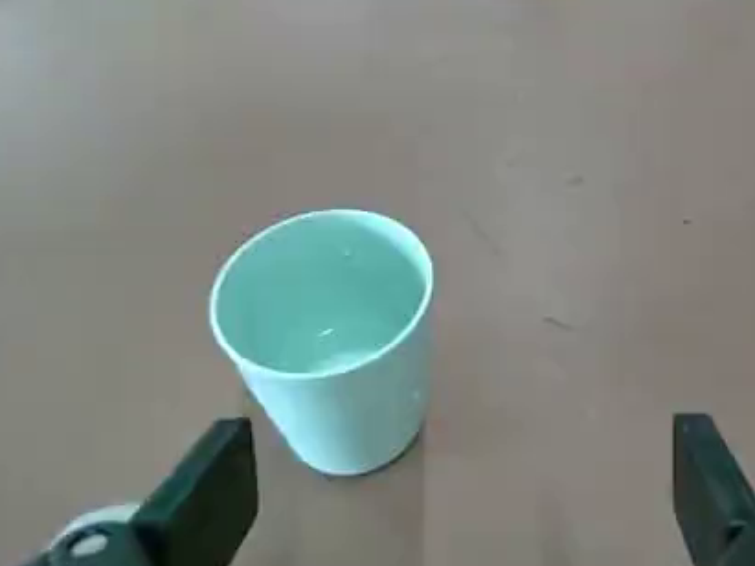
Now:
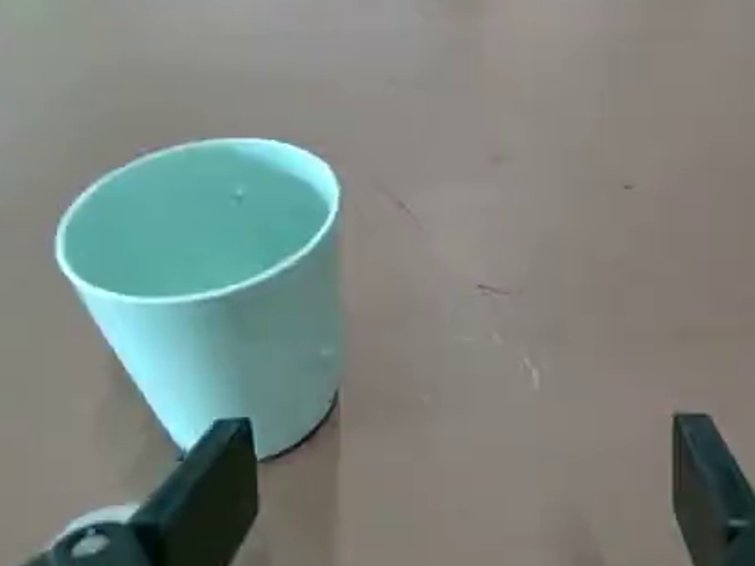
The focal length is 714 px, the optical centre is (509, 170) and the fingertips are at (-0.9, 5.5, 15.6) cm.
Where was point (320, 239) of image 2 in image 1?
[417, 323]
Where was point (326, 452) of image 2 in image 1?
[413, 474]
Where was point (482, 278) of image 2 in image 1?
[550, 311]
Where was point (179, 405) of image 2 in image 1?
[311, 443]
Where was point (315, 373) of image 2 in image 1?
[406, 410]
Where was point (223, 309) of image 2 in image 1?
[347, 381]
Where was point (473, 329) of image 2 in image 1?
[540, 362]
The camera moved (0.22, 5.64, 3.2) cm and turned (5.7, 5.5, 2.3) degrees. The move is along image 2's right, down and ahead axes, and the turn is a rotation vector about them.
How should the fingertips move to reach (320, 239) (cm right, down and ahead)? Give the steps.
Same point in image 1: (417, 323)
Lens distortion: small
With the camera's turn undone = (417, 323) rotated by (-5.7, -5.5, -2.3) degrees = (351, 408)
Disparity in y = 408 - 239 = 169 px
Pixels from centre = 408 - 170 = 238 px
Depth = (focal length · move down - pixels from centre · move ahead) / disparity = (714 · 5.64 - 238 · 3.2) / 169 = (4026.96 - 761.6) / 169 = 3265.36 / 169 = 19.3 cm
Right of the camera = (x - centre x) · depth / focal length = (320 - 509) · 19.3 / 714 = -5.1 cm
Down from the camera = (y - centre y) · depth / focal length = (239 - 170) · 19.3 / 714 = 1.9 cm
Offset = (right, down, depth) - fingertips = (-5.1, 1.9, 19.3) - (-0.9, 5.5, 15.6) = (-4.2, -3.6, 3.7) cm
Would closing now pinch that exact spot? no
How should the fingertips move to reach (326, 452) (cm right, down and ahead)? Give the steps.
Same point in image 1: (413, 474)
Lens distortion: small
With the camera's turn undone = (413, 474) rotated by (-5.7, -5.5, -2.3) degrees = (350, 574)
Disparity in y = 574 - 452 = 122 px
Pixels from centre = 574 - 170 = 404 px
Depth = (focal length · move down - pixels from centre · move ahead) / disparity = (714 · 5.64 - 404 · 3.2) / 122 = (4026.96 - 1292.8) / 122 = 2734.16 / 122 = 22.4 cm
Right of the camera = (x - centre x) · depth / focal length = (326 - 509) · 22.4 / 714 = -5.7 cm
Down from the camera = (y - centre y) · depth / focal length = (452 - 170) · 22.4 / 714 = 8.8 cm
Offset = (right, down, depth) - fingertips = (-5.7, 8.8, 22.4) - (-0.9, 5.5, 15.6) = (-4.8, 3.3, 6.8) cm
Would closing now pinch that exact spot? no
